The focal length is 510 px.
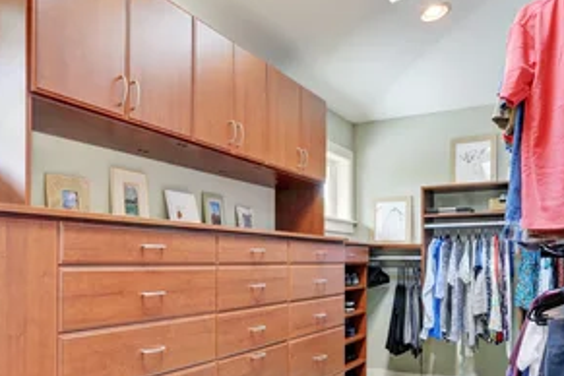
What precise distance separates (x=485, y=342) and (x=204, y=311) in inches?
122

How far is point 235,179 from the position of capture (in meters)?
3.17

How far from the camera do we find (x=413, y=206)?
183 inches

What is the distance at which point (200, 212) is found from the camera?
2850mm

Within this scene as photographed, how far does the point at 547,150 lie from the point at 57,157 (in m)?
1.81

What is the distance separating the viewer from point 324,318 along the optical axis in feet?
9.83

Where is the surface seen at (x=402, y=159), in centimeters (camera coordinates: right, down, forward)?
(105, -22, 474)

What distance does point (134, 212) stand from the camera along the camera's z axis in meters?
2.38

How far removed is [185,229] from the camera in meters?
1.89

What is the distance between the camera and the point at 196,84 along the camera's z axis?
2308 mm

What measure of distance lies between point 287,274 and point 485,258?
2.02 meters

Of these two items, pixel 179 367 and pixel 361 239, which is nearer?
pixel 179 367

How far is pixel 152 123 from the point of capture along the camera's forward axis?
2037 mm

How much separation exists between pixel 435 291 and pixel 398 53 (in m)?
1.84

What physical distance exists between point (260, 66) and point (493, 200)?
2354 mm

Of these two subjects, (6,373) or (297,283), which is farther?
(297,283)

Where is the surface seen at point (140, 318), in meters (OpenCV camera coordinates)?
(-0.48, 0.44, 1.66)

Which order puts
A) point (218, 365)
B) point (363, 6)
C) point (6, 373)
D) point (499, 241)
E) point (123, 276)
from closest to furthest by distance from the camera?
point (6, 373) < point (123, 276) < point (218, 365) < point (363, 6) < point (499, 241)

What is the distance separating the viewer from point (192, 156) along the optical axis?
2.56 m

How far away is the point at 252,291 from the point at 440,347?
2.73 metres

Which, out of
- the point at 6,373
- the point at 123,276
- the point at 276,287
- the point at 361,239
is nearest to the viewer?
the point at 6,373

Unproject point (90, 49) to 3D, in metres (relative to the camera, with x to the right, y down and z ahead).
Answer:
(-0.67, -0.47, 1.80)

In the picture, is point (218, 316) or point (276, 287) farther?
point (276, 287)
